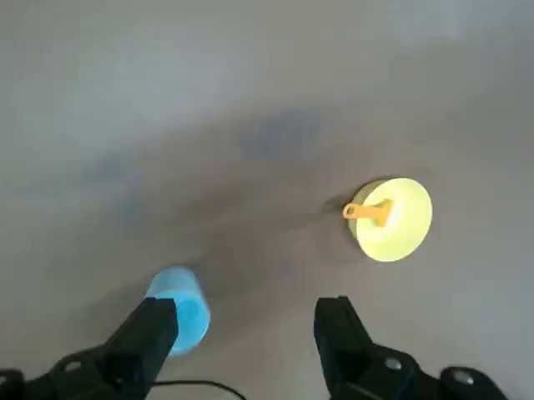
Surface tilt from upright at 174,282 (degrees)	8 degrees
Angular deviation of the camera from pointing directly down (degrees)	21 degrees
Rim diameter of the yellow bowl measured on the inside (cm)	10.9 cm
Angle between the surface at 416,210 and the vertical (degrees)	28 degrees
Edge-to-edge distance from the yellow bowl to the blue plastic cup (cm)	20.3 cm
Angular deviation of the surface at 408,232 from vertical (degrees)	28 degrees
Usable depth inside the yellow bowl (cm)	3.9 cm
